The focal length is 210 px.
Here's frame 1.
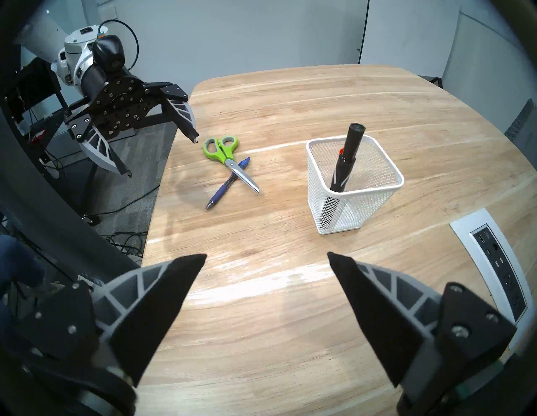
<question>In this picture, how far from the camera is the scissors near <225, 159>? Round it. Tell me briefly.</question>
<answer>40 centimetres, roughly.</answer>
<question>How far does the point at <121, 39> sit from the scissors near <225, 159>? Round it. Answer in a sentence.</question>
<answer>I get 187 centimetres.</answer>
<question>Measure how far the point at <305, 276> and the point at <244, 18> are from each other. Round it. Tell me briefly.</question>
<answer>200 centimetres</answer>
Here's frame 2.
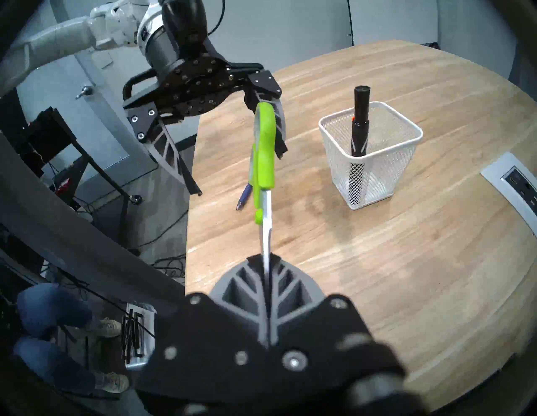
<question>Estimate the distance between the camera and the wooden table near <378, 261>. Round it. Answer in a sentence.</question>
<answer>It's 24 centimetres away.</answer>
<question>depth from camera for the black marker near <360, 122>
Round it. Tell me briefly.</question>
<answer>Approximately 20 centimetres.</answer>
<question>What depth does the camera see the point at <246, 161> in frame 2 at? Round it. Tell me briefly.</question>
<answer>43 centimetres.</answer>
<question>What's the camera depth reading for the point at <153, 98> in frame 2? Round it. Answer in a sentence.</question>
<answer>I'd estimate 18 centimetres.</answer>
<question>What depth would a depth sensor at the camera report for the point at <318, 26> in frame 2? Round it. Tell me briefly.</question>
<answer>Depth: 163 centimetres.</answer>
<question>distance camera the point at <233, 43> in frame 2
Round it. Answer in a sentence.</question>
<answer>That's 160 centimetres.</answer>
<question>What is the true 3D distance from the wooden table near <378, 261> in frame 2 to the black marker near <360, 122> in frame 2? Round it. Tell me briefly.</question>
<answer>Roughly 16 centimetres in a straight line.</answer>
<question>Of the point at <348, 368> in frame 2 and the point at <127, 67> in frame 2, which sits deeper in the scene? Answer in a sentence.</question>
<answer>The farther one is the point at <127, 67> in frame 2.</answer>
